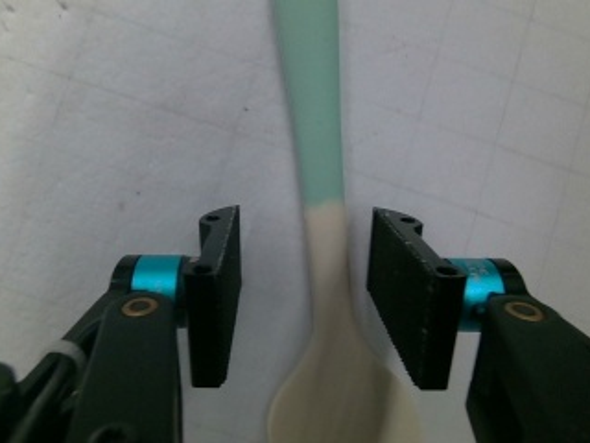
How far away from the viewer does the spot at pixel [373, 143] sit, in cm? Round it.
The spot at pixel [373, 143] sits about 11 centimetres away.

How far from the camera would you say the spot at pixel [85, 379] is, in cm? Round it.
It's roughly 5 centimetres from the lens.

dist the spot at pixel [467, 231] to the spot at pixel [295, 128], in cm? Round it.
Roughly 6 centimetres in a straight line.

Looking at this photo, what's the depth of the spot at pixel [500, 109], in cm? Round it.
I'd estimate 12 centimetres.

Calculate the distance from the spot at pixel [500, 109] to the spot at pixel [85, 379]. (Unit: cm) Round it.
About 12 centimetres, straight-line.

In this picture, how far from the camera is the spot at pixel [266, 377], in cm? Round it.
11 centimetres from the camera.

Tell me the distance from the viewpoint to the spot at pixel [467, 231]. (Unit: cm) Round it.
It's about 12 centimetres away.

